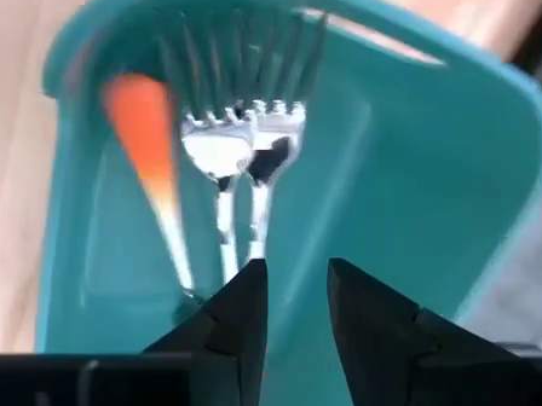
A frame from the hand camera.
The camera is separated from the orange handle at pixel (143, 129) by 139mm.
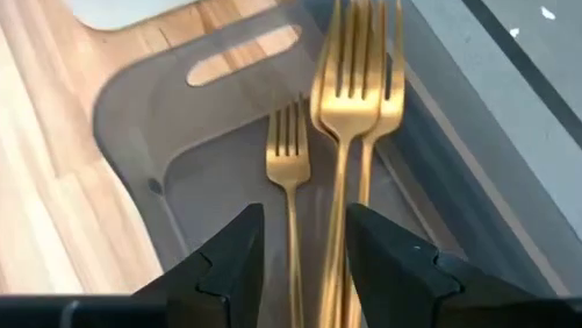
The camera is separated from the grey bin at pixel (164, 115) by 218mm.
